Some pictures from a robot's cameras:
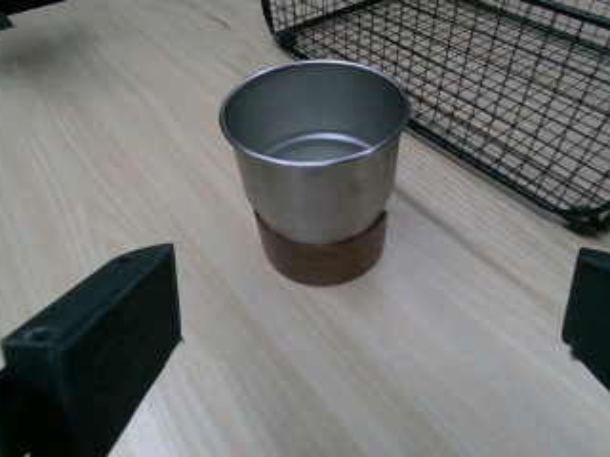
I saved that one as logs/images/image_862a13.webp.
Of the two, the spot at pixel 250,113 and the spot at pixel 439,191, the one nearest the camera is the spot at pixel 250,113.
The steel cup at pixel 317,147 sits 22.9cm from the camera.
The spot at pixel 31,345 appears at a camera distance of 5.8cm.
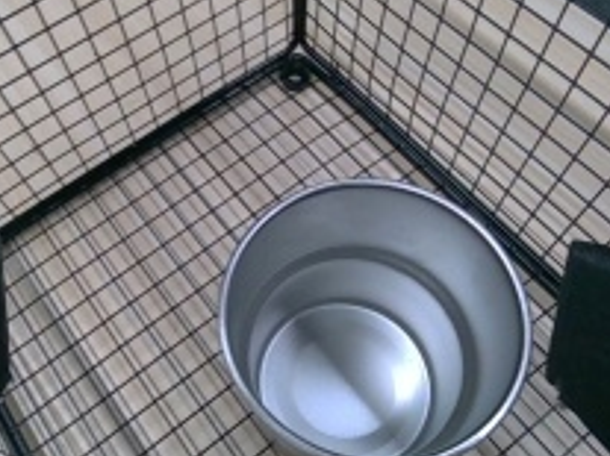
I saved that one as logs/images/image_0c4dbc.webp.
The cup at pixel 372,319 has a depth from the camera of 25.6cm.
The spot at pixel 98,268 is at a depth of 26.6cm.
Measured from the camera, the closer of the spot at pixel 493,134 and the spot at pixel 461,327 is the spot at pixel 461,327.
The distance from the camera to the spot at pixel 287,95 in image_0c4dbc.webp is 31.0cm.
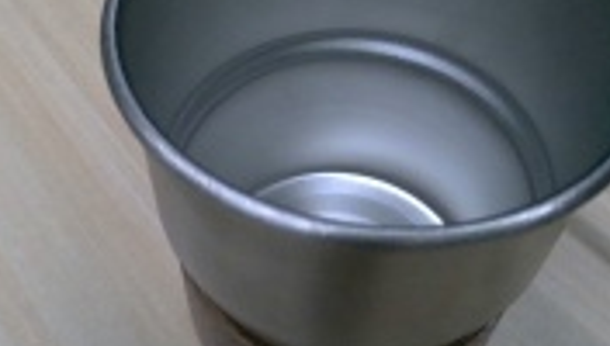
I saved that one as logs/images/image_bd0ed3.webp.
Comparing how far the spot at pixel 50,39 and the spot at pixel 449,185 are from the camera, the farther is the spot at pixel 50,39.
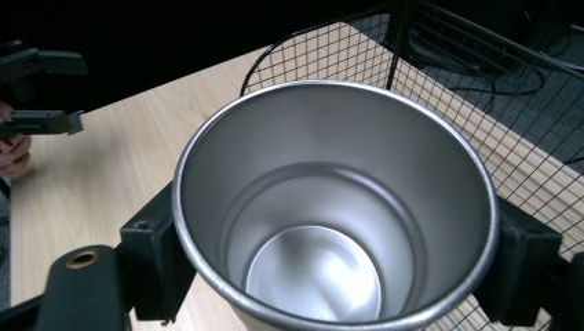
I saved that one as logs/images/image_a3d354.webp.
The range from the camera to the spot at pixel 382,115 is 8.4cm.
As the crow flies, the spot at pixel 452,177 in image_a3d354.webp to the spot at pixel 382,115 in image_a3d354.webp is 2.4cm.
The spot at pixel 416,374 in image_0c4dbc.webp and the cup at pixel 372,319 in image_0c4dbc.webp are 2.6cm apart.
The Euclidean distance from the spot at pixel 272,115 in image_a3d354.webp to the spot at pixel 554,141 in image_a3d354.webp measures 160.5cm.
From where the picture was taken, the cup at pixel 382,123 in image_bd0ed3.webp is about 17.6cm away.
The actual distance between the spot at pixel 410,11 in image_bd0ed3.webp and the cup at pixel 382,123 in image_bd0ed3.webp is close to 3.1cm.
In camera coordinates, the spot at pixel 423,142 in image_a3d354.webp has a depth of 8.0cm.
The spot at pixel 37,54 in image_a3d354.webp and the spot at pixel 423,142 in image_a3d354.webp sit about 42.0cm from each other.
